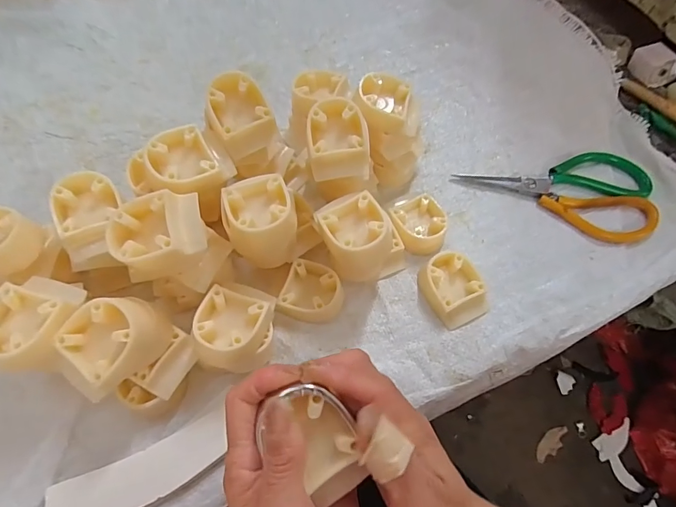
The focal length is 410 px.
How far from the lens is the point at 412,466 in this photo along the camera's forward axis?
0.632 ft

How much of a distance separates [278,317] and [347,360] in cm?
12.7

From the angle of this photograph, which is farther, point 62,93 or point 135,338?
point 62,93

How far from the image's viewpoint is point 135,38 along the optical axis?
1.634 feet

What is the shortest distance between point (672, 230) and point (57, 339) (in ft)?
1.716

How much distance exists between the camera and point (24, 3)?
51.7 cm

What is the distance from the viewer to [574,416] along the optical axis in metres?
1.007

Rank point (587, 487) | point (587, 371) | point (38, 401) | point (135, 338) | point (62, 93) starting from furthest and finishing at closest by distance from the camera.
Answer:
point (587, 371)
point (587, 487)
point (62, 93)
point (38, 401)
point (135, 338)

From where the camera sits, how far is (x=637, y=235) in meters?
0.396

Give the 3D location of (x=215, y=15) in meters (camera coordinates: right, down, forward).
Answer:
(-0.155, -0.299, 0.523)

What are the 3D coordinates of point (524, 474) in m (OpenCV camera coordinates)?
(0.431, 0.512, 0.940)

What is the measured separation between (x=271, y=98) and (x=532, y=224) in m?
0.310

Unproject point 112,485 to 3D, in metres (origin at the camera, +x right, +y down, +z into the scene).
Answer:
(-0.155, 0.160, 0.278)

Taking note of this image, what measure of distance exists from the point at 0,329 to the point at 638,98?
640 millimetres

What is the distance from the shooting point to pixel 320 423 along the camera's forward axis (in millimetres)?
213

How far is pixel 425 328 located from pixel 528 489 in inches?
32.51

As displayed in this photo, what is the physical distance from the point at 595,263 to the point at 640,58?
28.8 centimetres

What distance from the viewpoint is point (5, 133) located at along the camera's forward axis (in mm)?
425

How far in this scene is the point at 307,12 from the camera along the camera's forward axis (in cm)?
53.7

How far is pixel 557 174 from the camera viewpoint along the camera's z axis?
41.7cm

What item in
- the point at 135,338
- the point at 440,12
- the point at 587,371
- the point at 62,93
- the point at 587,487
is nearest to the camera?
the point at 135,338

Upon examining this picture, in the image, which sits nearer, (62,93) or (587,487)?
(62,93)

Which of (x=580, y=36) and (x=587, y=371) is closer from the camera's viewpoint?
(x=580, y=36)
